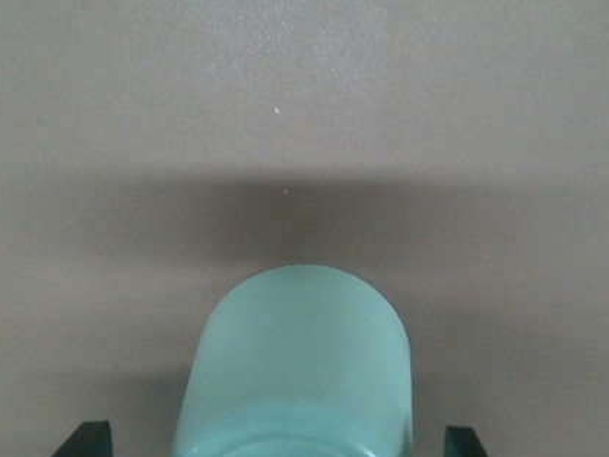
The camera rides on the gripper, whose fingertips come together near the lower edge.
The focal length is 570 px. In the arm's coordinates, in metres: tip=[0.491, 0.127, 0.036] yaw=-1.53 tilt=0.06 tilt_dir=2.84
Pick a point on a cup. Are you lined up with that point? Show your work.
Cup: at (291, 429)
Where the gripper would land: (283, 440)
Gap right in the image ≈ 0.005 m
Gap up in the image ≈ 0.028 m
Image right, in the arm's axes = (cos(yaw), sin(yaw)) = (cos(-1.53), sin(-1.53)) = (0.041, -0.999)
Image up, in the arm's axes = (-sin(yaw), cos(yaw)) = (0.999, 0.041)
Move = gap right × image right + gap up × image up = 0.005 × (0.041, -0.999) + 0.028 × (0.999, 0.041) = (0.028, -0.004) m
Target = tip + move = (0.491, 0.127) + (0.028, -0.004) = (0.519, 0.123) m
Distance to move = √(0.028² + (-0.004)²) = 0.028 m
Lined up (within 0.02 m)? 0.028 ≥ 0.02, so no
